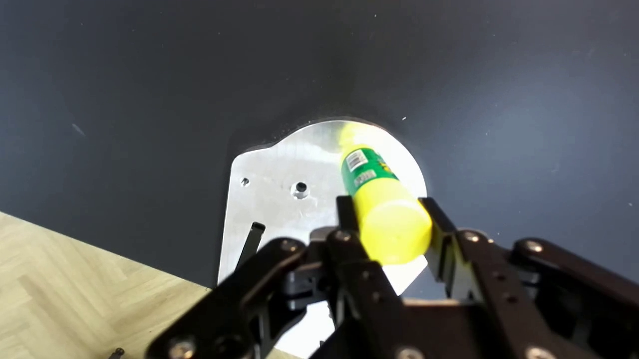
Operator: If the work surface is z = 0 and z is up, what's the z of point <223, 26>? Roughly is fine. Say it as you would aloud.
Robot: Zero centimetres.
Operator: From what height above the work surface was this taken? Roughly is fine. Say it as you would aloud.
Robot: Thirty centimetres.
